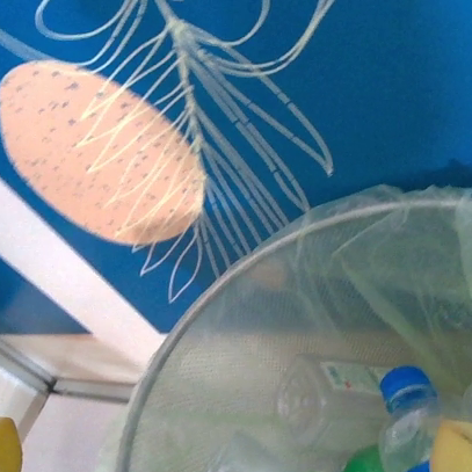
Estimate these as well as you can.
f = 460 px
(1) If you slide a sheet of paper up over the printed photo from its bottom edge, which of the blue-capped bottle at (405, 423) or the bag liner at (407, 255) gets hidden first?
Solution: The blue-capped bottle
(2) Suppose the image is mirrored so that its left and right trade places. Is the bag liner at (407, 255) then on the left or right side?
Solution: Left
(3) If this image loads line by line from the top down, which of the bag liner at (407, 255) or the blue-capped bottle at (405, 423) appears on screen first?
Solution: The bag liner
